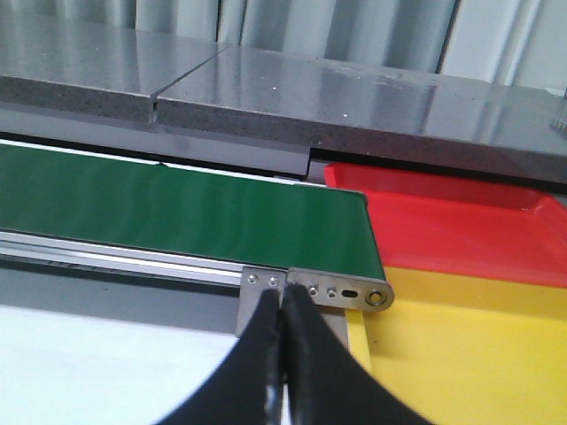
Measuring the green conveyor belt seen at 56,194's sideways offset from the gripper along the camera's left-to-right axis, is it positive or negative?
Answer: negative
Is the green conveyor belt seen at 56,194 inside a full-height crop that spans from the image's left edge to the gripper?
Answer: yes
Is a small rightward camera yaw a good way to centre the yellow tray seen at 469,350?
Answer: yes
